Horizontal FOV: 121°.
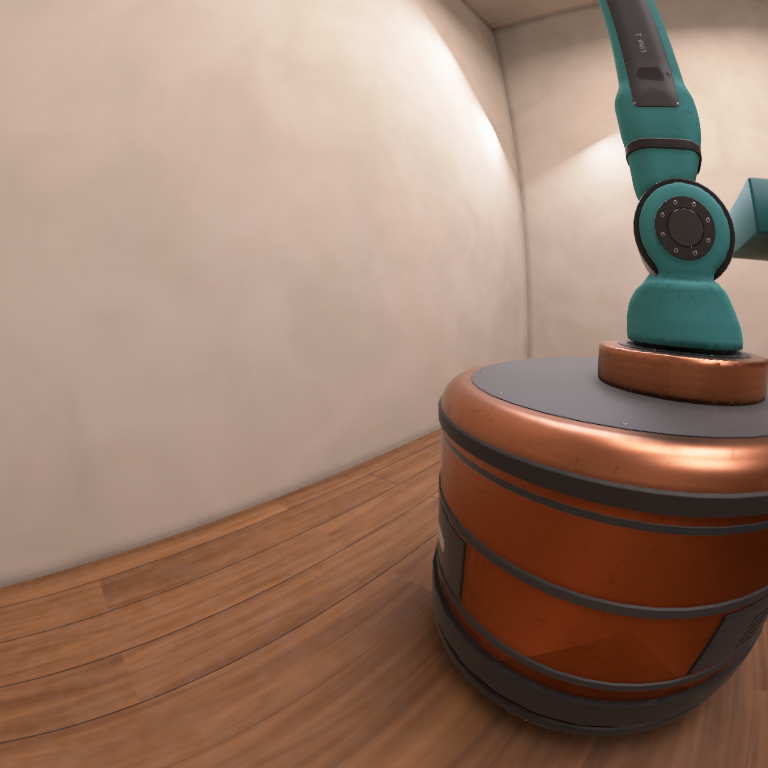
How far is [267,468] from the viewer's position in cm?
102.5

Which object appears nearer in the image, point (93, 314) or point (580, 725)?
point (580, 725)

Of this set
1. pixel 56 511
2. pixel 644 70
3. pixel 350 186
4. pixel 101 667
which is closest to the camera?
pixel 644 70

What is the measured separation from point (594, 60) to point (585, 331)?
79.42 inches

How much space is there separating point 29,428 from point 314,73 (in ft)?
4.501

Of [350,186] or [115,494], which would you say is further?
[350,186]

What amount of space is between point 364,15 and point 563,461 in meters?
1.890

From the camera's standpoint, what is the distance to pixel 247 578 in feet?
2.214

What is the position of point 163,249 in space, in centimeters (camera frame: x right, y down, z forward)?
(-53.8, -32.8, 73.4)

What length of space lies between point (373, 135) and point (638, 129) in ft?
3.721

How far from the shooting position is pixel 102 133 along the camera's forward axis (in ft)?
1.772

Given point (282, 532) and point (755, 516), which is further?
point (282, 532)

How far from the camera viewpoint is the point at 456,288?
1671 millimetres

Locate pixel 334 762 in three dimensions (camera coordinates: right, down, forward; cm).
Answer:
(-6.4, 48.7, 28.3)

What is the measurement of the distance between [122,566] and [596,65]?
3.503m

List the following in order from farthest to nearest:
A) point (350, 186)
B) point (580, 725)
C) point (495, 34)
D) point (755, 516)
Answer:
point (495, 34), point (350, 186), point (580, 725), point (755, 516)

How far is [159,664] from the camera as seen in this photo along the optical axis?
0.404m

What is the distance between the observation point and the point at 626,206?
173.6cm

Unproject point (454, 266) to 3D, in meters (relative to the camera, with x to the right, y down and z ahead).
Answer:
(0.334, -0.557, 1.644)

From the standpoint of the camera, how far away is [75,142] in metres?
0.496

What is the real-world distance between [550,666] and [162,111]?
1.301 meters

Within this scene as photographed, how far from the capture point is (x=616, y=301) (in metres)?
1.926

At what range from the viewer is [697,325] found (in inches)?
11.81
